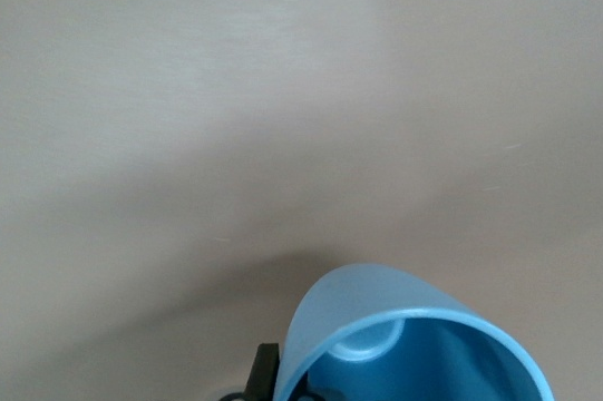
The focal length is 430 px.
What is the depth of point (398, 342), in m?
0.227
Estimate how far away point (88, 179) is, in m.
0.248
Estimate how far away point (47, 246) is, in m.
0.252
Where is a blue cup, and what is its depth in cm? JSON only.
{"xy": [376, 335], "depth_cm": 22.9}
